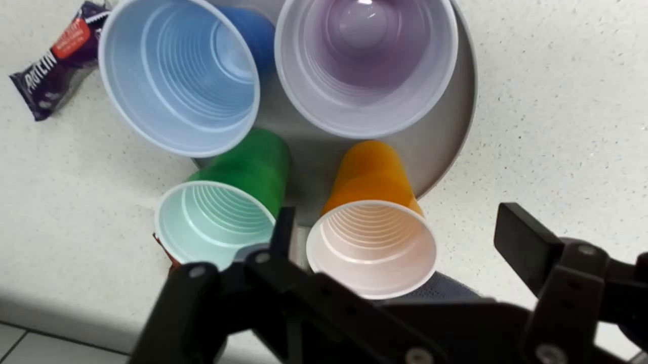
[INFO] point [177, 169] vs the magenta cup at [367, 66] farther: point [177, 169]
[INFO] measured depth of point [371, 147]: 326 millimeters
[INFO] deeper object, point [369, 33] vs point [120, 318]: point [120, 318]
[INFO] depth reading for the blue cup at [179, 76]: 263 millimeters
